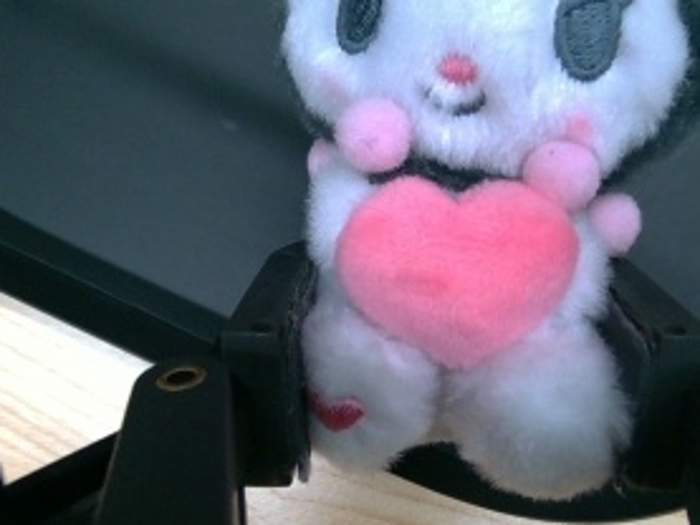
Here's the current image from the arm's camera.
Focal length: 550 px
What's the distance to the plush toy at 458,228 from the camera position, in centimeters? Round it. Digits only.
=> 7
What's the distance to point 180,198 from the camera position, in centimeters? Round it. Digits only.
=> 16
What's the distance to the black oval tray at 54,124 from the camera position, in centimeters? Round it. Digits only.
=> 16
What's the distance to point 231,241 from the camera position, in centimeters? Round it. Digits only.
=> 16
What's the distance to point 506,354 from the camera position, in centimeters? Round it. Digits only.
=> 7
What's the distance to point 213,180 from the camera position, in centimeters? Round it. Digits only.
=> 16
